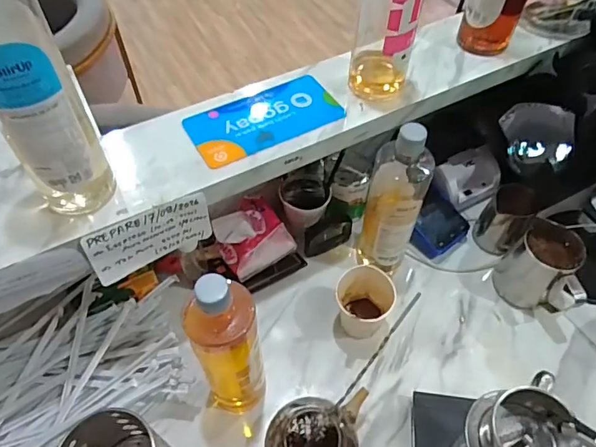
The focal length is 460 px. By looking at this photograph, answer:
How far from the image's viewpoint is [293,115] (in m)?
0.55

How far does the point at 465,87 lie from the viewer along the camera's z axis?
1.963ft

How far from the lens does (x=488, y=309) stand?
67.7 centimetres

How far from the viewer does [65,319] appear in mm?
600

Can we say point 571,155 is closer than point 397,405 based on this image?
No

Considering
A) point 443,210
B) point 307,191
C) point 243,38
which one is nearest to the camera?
point 307,191

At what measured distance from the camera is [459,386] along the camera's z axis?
609 millimetres

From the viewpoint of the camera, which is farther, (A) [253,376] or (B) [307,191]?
(B) [307,191]

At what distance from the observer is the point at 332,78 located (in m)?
0.59

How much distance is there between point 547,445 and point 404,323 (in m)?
0.25

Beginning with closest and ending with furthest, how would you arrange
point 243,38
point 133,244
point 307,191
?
1. point 133,244
2. point 307,191
3. point 243,38

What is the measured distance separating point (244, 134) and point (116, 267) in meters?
0.20

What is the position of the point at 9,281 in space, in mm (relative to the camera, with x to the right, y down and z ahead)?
(-271, 54, 430)

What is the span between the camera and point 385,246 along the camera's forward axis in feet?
2.10

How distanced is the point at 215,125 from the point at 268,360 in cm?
31.9

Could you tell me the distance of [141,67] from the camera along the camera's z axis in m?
2.28

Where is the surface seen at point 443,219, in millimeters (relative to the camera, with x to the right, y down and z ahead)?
(230, -6, 730)

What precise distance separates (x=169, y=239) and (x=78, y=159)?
13.0 cm

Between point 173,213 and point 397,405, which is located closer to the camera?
point 173,213

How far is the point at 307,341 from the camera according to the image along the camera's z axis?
648 mm

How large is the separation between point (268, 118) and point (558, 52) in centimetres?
42.3

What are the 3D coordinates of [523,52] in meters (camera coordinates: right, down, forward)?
(0.308, -0.233, 0.630)

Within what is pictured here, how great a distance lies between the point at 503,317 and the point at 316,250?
0.956 feet
